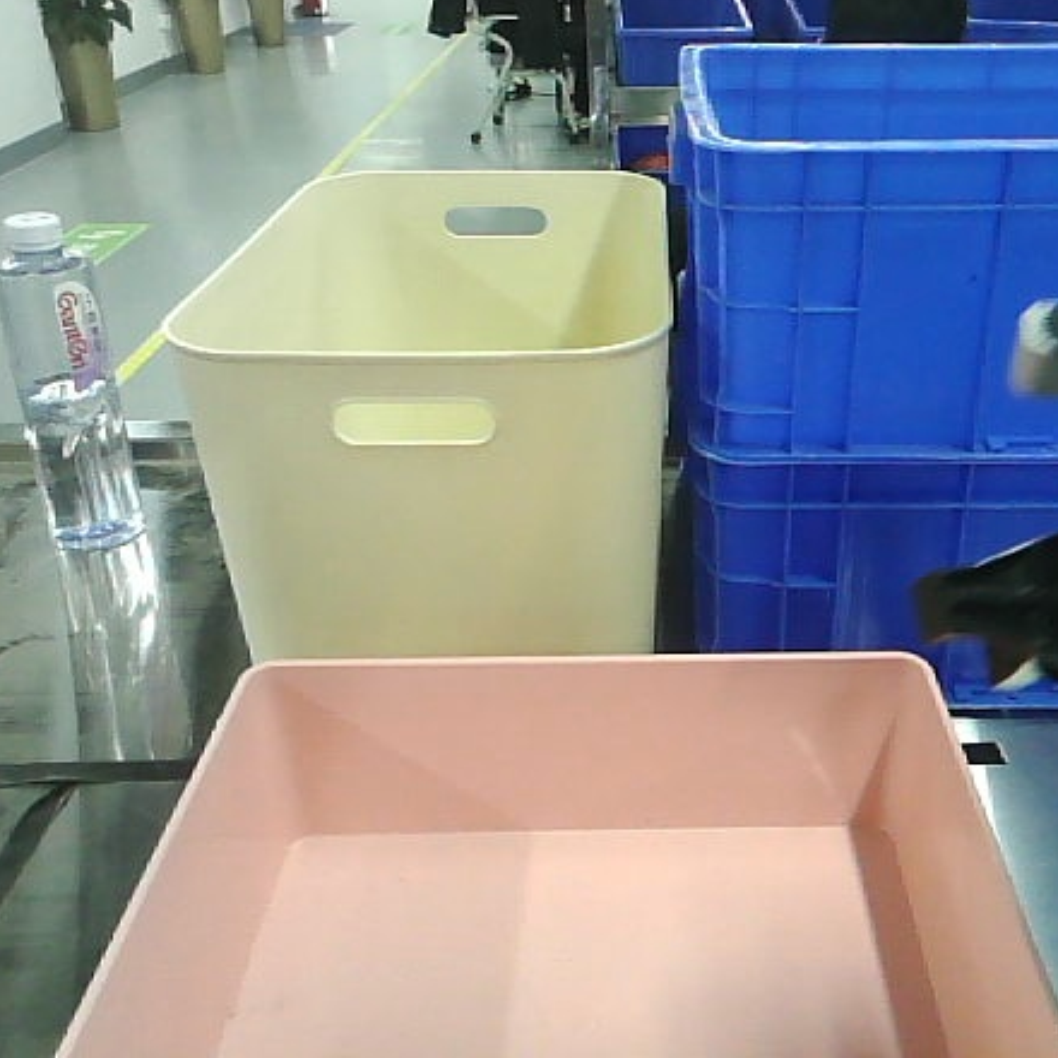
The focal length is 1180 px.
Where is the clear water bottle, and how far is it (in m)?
(56, 318), 0.784 m
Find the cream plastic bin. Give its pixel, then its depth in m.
(431, 417), 0.948 m
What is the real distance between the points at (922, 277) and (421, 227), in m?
0.449
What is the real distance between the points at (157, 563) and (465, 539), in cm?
35.3
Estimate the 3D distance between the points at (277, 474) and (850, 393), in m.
0.287
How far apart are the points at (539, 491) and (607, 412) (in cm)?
5.4
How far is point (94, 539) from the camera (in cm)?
84.6
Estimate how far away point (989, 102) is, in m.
0.831
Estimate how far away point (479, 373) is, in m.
0.556
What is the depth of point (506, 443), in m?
0.577
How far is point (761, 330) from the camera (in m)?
0.585
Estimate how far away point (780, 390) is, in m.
0.596
